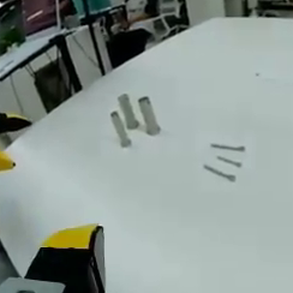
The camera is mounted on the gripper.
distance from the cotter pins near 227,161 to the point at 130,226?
About 16 centimetres apart.
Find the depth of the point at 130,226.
Maybe 31 centimetres.
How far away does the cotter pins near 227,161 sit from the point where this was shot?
Looks like 34 centimetres.
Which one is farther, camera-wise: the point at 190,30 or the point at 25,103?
The point at 25,103, I'd say.
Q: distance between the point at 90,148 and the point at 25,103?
I'd say 188 centimetres.
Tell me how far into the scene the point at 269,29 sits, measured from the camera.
Roughly 78 centimetres.
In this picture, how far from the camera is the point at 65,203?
It's 38 centimetres away.
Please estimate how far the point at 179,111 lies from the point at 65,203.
Estimated: 27 centimetres.
